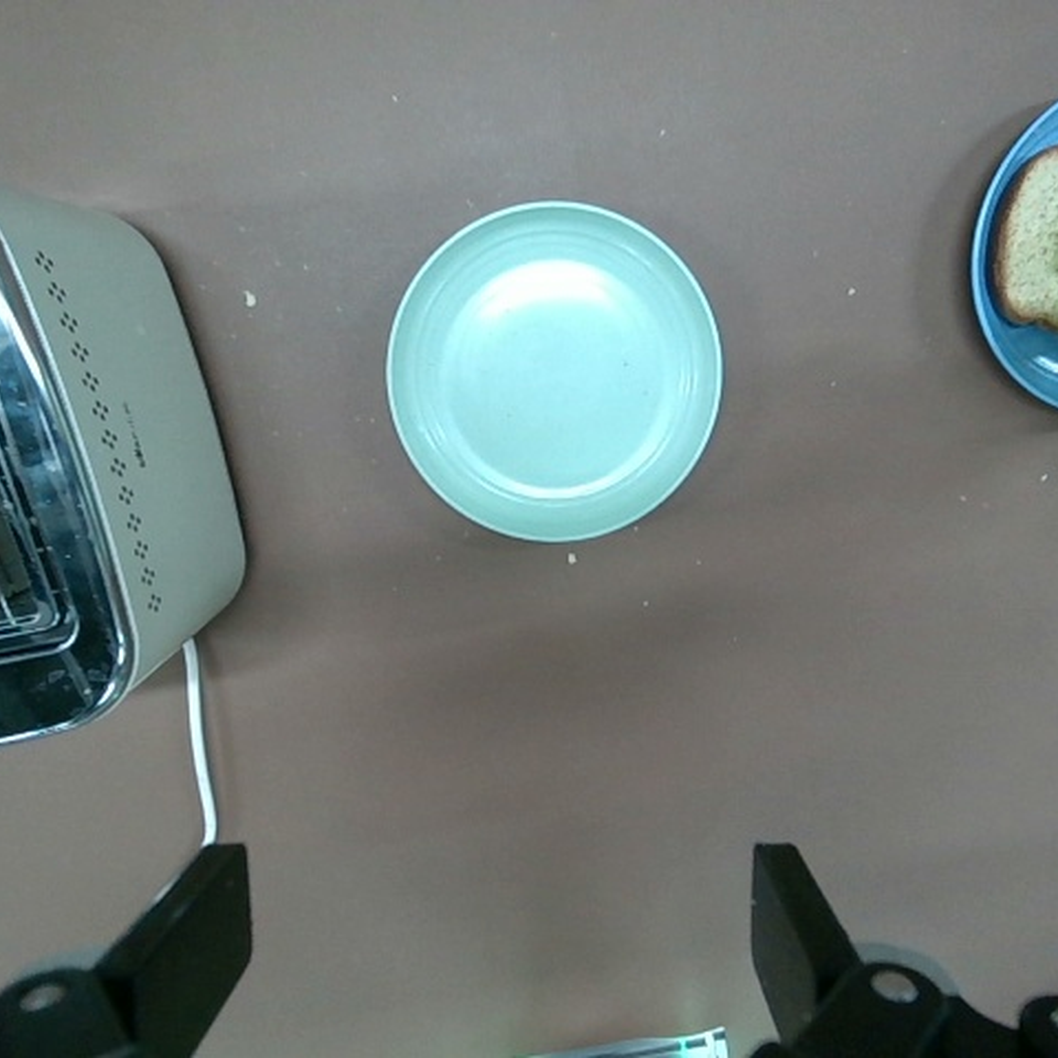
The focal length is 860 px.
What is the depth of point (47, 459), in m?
0.352
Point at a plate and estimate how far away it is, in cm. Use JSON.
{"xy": [554, 340], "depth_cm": 51.7}
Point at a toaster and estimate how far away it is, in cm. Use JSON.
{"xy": [34, 430], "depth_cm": 34.9}
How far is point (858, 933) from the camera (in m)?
0.633
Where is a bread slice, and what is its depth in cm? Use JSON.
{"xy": [1032, 281], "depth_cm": 50.1}
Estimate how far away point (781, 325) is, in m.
0.526
